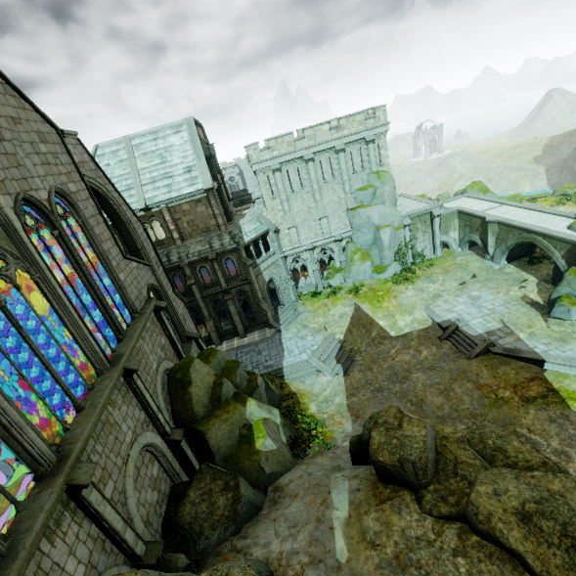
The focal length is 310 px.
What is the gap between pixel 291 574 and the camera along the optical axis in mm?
9257

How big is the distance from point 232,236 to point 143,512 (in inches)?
846

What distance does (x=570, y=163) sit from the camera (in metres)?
63.4

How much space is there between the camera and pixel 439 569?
342 inches

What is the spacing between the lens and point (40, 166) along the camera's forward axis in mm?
12480

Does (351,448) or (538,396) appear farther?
(538,396)

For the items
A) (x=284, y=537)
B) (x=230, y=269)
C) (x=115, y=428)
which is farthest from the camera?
(x=230, y=269)

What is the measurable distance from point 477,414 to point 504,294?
1256cm

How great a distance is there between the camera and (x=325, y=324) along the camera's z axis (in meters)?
30.6

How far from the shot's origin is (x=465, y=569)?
852 cm

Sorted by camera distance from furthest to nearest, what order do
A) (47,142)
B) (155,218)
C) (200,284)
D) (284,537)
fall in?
(200,284) > (155,218) > (47,142) > (284,537)

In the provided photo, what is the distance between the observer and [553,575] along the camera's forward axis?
7.83 meters

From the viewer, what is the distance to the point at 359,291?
3257cm

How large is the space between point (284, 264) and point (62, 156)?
21826 mm

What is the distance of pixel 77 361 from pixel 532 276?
120 ft

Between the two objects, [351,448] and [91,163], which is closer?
[351,448]

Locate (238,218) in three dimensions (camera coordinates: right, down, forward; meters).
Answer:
(-5.31, -7.39, 33.14)

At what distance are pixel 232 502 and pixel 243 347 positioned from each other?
18.7 metres

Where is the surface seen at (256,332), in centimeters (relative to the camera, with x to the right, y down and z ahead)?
(-321, 457, 3204)

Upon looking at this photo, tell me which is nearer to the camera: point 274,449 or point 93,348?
point 93,348

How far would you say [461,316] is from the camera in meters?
26.4

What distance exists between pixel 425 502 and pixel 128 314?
15.2m

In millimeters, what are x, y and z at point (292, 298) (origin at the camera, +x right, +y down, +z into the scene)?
(533, 1181, 35113)
